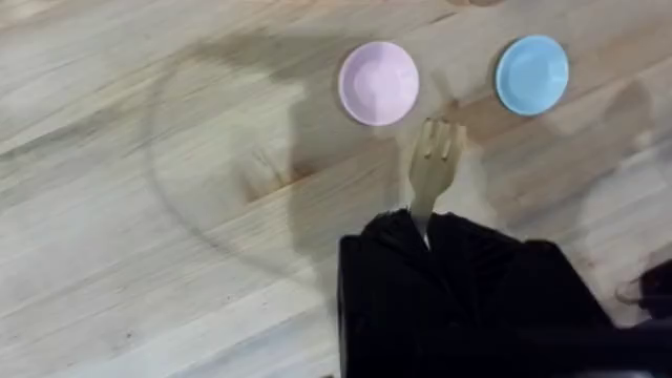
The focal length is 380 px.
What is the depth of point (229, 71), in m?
0.360
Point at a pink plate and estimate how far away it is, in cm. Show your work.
Pixel: (378, 84)
Edges: (379, 41), (379, 125)
Size in the image = 125 − 41 = 84 px
Physical size ≈ 7.9 cm
Distance from the camera = focal length × physical size ÷ size in the image = 380 × 7.9 ÷ 84 = 35.7 cm
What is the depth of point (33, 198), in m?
0.360
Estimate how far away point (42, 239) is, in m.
0.369
